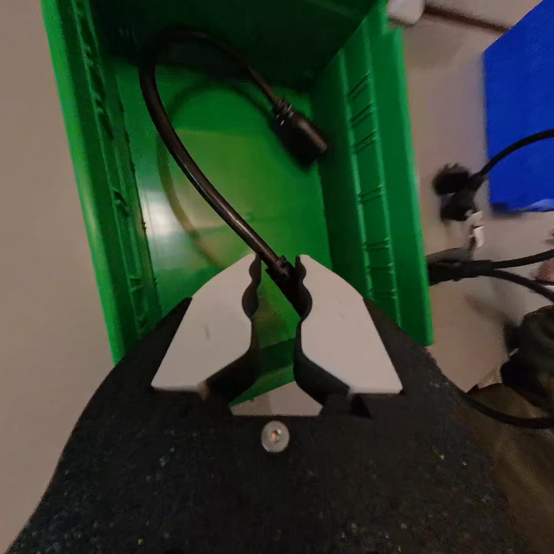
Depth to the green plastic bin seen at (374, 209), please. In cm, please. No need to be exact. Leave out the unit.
21
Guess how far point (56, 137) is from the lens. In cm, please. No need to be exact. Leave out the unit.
17
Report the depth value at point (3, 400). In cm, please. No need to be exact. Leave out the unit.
16
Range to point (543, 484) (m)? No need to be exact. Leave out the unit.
0.29
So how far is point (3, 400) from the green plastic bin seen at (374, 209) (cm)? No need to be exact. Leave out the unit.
32
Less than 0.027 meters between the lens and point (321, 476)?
No
